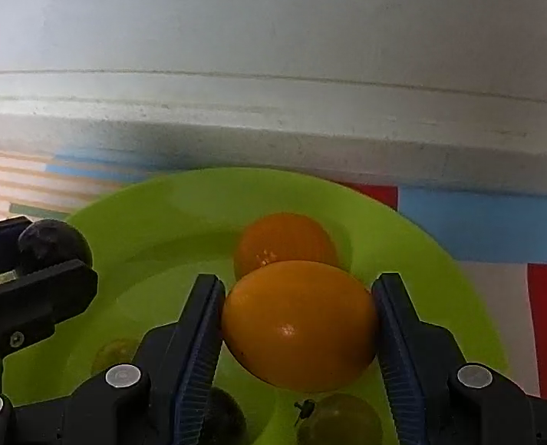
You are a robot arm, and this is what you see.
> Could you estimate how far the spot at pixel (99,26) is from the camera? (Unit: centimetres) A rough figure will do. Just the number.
20
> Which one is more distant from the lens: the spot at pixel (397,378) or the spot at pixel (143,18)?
spot at pixel (143,18)
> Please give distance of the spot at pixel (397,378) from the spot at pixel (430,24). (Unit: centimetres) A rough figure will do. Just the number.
15
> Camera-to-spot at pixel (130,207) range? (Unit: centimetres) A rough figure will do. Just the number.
22
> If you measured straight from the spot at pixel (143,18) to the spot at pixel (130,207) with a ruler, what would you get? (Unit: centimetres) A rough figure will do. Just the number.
9
